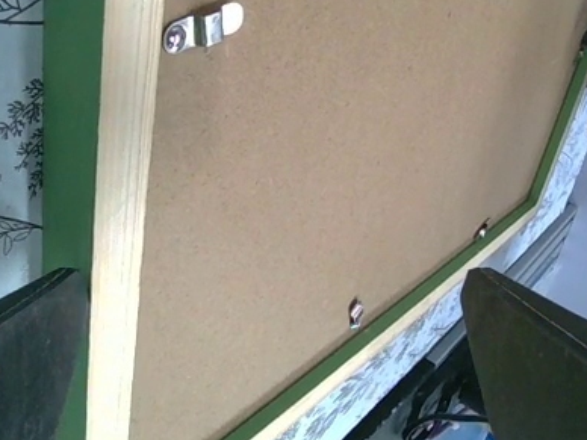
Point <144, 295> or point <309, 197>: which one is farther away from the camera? point <309, 197>
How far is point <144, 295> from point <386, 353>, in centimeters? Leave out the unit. 27.2
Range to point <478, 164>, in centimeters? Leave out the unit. 38.6
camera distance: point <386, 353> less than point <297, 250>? no
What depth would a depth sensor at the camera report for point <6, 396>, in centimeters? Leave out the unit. 10.6
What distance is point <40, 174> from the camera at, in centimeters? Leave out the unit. 14.9
